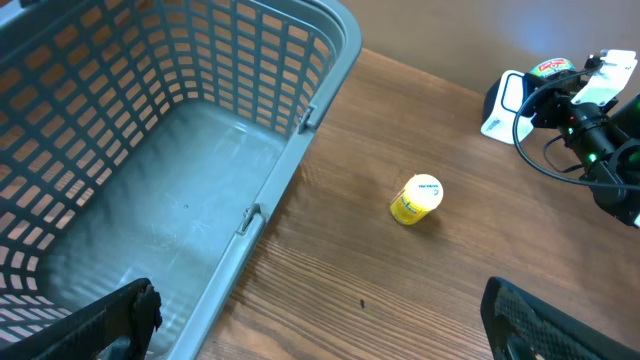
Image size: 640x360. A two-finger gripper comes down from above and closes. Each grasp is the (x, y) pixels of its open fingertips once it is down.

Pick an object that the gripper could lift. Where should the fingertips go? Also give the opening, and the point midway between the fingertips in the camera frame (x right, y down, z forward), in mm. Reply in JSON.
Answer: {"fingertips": [[400, 181], [436, 215]], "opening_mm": 76, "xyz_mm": [154, 27, 512]}

